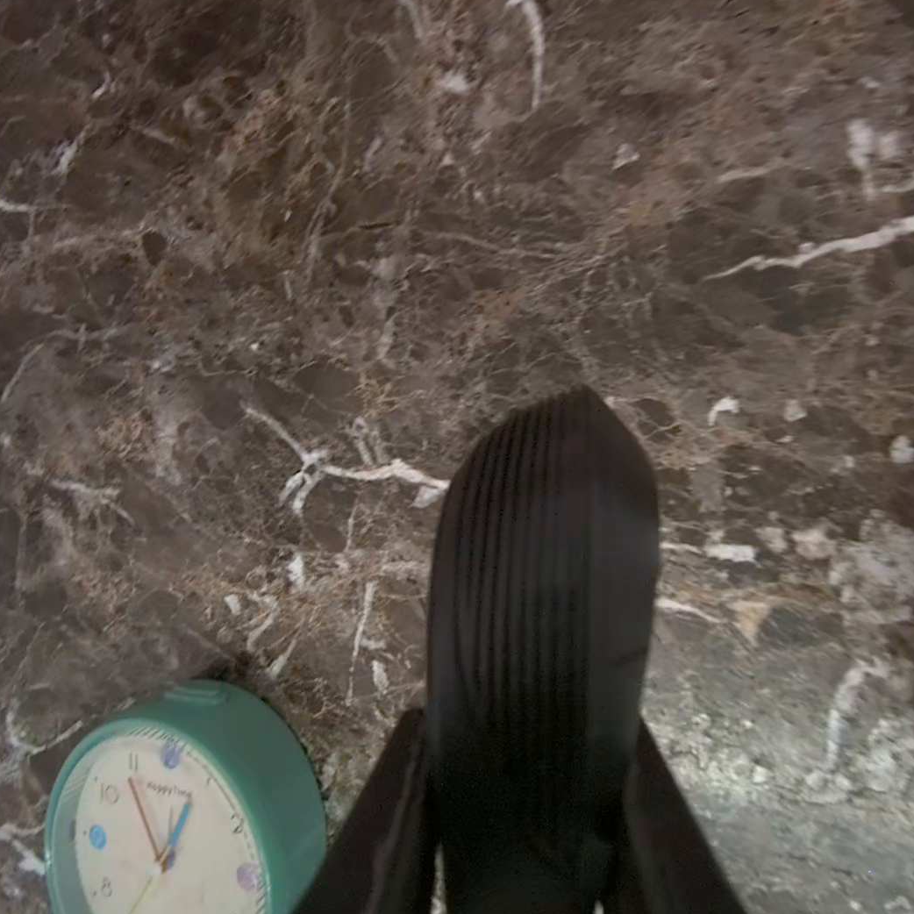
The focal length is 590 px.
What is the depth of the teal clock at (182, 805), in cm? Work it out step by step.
Actual span: about 12.1 cm
Edge pixels: (49, 805), (322, 805)
Span in pixels = 322 - 49 = 273 px
Depth = focal length * actual span / span in pixels = 590 * 12.1 / 273 = 26.2 cm
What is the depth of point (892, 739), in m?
0.206
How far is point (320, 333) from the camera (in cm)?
27.3
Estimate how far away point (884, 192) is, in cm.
21.0
